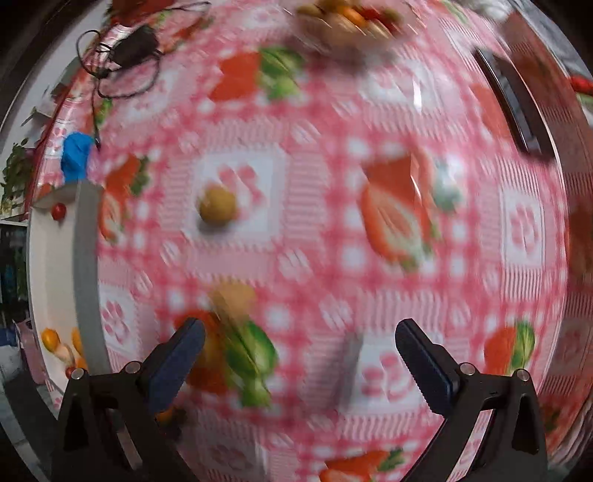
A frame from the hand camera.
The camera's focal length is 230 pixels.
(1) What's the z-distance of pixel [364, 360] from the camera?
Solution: 6.0 inches
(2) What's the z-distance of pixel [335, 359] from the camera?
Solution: 6.1 inches
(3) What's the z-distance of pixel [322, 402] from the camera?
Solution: 6.1 inches
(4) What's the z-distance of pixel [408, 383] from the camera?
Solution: 5.8 inches
